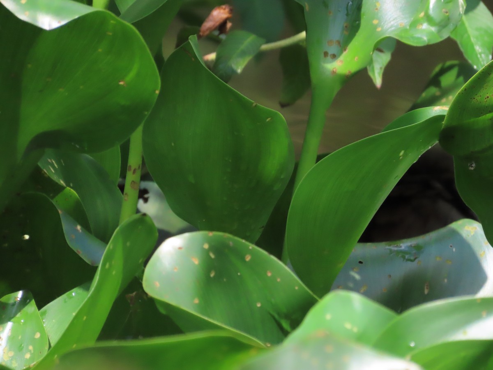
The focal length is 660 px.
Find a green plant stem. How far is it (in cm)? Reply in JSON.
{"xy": [312, 132], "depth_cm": 38.5}
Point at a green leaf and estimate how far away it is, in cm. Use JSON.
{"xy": [215, 150], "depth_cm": 34.7}
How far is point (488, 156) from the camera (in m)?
0.34
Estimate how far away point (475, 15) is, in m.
0.50
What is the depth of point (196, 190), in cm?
36.2
